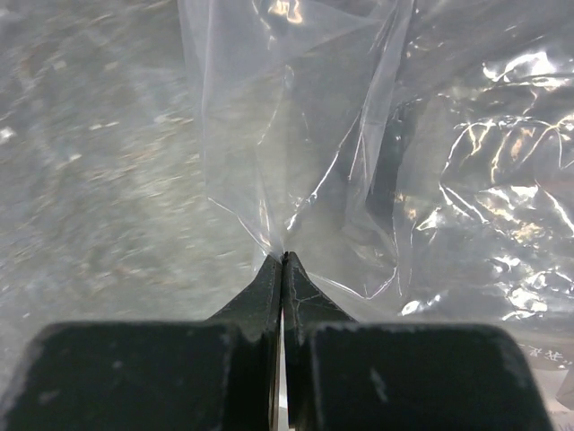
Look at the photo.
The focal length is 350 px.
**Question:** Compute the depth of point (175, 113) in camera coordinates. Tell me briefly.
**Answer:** 17.0cm or so.

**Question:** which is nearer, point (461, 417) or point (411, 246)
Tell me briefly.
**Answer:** Going with point (461, 417).

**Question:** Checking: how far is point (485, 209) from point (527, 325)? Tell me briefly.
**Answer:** They're about 6.3cm apart.

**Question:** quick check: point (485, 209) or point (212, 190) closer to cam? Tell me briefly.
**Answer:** Point (485, 209) is closest.

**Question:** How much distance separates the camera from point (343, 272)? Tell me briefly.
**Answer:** Point (343, 272) sits about 18.4cm away.

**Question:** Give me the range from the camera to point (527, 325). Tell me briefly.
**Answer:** I'd estimate 16.6cm.

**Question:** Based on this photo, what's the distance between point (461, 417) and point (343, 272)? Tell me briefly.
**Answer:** ~15.7cm

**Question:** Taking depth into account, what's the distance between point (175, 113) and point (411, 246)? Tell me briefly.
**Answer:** It's about 13.1cm.

